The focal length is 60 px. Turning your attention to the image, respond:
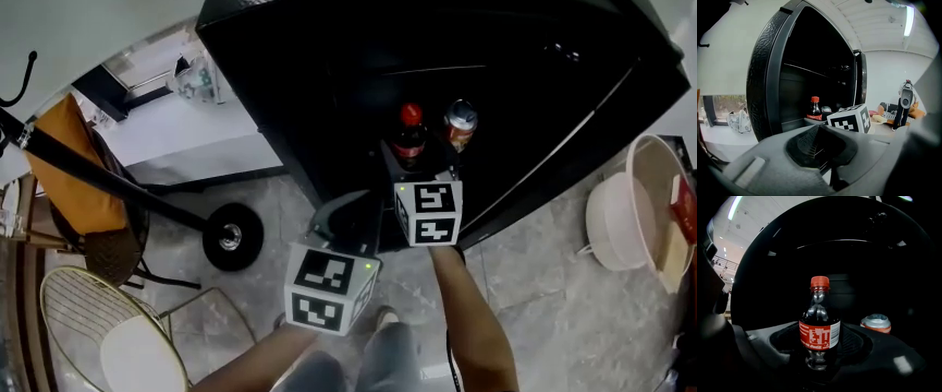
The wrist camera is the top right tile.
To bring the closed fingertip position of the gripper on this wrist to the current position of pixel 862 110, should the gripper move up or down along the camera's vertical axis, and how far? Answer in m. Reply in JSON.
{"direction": "up", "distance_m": 0.028}

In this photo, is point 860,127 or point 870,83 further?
point 870,83

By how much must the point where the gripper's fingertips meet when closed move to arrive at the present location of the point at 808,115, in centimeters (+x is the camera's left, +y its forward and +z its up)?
(4.5, 9.3, -1.5)

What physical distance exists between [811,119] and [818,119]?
22 millimetres

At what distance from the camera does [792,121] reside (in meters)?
0.366

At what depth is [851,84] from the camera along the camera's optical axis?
285 mm

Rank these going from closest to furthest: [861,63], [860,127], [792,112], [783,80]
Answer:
[860,127] → [861,63] → [783,80] → [792,112]

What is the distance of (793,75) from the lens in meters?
0.363

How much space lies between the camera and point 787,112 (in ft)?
1.157

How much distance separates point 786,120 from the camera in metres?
0.342

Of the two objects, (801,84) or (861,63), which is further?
(801,84)

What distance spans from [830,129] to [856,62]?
0.364 m

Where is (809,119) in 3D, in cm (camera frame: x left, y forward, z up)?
(3.2, 18.5, -7.5)

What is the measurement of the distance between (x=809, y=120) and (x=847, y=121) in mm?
121

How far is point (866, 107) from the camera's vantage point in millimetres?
115

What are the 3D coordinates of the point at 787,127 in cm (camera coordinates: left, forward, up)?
(20.7, 32.0, -19.7)

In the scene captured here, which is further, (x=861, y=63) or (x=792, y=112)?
(x=792, y=112)

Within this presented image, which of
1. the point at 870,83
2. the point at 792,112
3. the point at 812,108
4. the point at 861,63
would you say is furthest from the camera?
the point at 870,83

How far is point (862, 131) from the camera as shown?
76mm

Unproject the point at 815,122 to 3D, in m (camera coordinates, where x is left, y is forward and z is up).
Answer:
(0.010, 0.167, -0.075)

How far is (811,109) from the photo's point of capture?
20.9 cm

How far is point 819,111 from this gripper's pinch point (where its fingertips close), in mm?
101

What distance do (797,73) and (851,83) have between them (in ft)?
1.156

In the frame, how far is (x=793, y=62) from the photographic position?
33.7 cm

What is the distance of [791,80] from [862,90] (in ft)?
1.421

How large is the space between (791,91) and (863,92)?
43.0 centimetres

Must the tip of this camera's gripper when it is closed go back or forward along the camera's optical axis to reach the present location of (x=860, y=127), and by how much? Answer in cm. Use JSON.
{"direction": "back", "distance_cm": 3.0}
